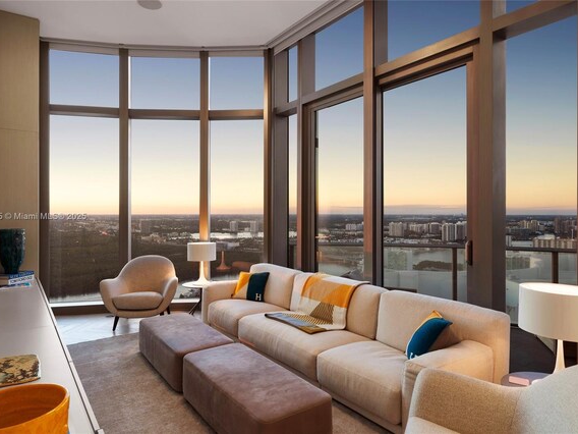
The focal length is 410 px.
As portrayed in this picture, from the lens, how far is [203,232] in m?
5.69

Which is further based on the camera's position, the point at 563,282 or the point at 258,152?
the point at 258,152

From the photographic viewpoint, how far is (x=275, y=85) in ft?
18.3

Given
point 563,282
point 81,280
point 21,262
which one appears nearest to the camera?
point 563,282

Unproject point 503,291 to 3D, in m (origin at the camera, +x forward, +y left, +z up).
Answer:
(3.12, -1.61, -0.56)

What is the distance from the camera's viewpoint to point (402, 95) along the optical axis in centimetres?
392

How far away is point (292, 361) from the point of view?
309cm

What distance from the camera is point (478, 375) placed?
2.36 meters

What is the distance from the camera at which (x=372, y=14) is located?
401cm

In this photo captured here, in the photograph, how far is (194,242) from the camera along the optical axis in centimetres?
530

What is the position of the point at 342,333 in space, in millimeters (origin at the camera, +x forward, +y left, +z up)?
(3274, -425, -929)

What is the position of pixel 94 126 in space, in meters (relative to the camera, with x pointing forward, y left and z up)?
(5.45, 2.62, 1.21)

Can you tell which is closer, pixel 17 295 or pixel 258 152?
pixel 17 295

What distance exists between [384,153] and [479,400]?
8.88ft

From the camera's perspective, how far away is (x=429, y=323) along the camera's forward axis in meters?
2.59

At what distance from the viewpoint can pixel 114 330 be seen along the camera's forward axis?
14.9 ft

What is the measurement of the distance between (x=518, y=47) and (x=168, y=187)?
173 inches

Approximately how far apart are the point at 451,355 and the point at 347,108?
302 centimetres

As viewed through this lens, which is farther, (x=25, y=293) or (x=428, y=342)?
(x=25, y=293)

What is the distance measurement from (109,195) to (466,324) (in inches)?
184

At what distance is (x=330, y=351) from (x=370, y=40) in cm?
295

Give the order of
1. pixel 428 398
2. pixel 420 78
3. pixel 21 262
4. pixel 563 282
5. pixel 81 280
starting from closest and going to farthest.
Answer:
pixel 428 398 → pixel 563 282 → pixel 420 78 → pixel 21 262 → pixel 81 280

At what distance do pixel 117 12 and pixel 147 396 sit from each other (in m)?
3.98
